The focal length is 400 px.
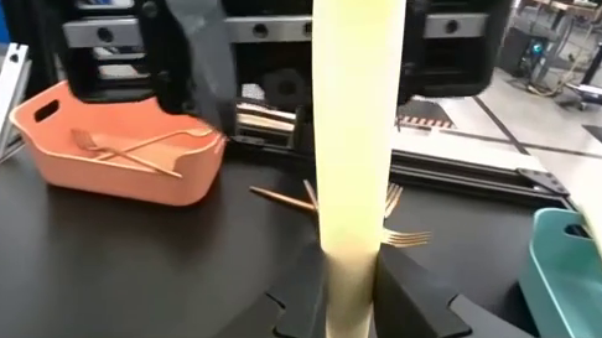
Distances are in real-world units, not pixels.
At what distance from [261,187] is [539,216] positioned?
1.030 feet

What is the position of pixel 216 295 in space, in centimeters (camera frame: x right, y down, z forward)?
(-7.5, 11.2, 35.3)

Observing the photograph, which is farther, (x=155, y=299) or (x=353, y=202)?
(x=155, y=299)

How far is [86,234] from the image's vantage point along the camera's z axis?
0.39m

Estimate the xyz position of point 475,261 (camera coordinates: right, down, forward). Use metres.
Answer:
(0.198, 0.106, 0.444)

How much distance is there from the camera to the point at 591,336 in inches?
14.43

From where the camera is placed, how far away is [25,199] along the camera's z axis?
42.6 cm

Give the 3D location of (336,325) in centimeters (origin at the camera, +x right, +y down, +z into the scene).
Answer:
(0.9, 4.0, 10.1)

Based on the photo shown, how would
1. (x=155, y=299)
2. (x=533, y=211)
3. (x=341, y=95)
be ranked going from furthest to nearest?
(x=533, y=211), (x=155, y=299), (x=341, y=95)

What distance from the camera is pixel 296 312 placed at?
6.6 cm

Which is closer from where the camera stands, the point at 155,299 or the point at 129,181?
the point at 155,299

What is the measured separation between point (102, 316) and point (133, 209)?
0.14 meters

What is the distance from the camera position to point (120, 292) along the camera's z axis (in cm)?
34.1

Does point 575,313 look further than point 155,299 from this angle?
Yes

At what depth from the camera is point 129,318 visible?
12.60 inches

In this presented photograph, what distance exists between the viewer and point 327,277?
0.314ft

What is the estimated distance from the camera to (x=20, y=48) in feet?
1.60

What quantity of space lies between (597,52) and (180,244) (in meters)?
5.08

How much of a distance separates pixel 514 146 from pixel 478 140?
0.29 metres

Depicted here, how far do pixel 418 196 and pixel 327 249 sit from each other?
478 millimetres

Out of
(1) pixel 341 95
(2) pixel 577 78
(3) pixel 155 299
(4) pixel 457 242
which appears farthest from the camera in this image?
(2) pixel 577 78

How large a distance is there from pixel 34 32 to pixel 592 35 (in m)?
5.04

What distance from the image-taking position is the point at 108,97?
0.17 meters
